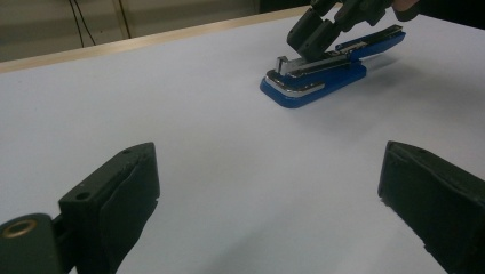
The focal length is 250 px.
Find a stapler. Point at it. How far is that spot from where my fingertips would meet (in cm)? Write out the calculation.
Where the fingertips would meet: at (263, 153), depth: about 11.4 cm
Stapler: at (307, 77), depth: about 26.4 cm
Ahead = object depth - fingertip depth = 26.4 - 11.4 = 15.0 cm
Right of the fingertips: about 5.9 cm
Down from the fingertips: about -7.2 cm
Distance = sqrt(ahead^2 + right^2 + down^2) = sqrt(15.0^2 + 5.9^2 + (-7.2)^2) = 17.7 cm
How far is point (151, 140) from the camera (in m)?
0.214
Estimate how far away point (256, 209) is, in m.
0.168
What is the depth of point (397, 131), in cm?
23.1
